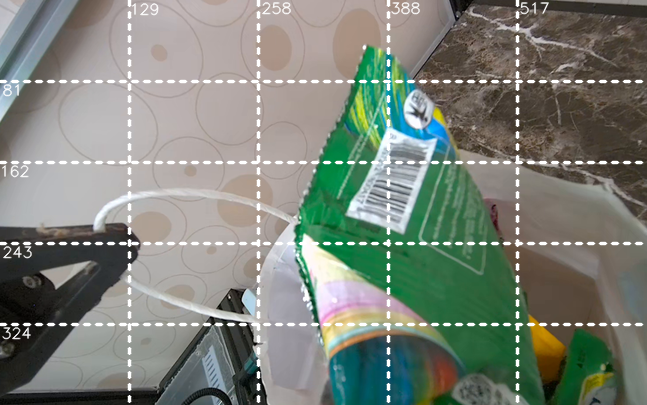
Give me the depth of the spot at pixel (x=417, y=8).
I'd estimate 22.8 inches.
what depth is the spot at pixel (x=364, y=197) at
It's 3.7 inches away.
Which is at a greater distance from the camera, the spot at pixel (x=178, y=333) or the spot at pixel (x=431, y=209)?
Looks like the spot at pixel (x=178, y=333).
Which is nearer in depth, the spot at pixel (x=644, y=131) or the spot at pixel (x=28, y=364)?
I'd say the spot at pixel (x=28, y=364).
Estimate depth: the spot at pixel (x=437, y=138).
Its depth is about 4.3 inches.
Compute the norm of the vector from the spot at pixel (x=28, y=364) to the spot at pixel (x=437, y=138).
About 8.1 inches apart.
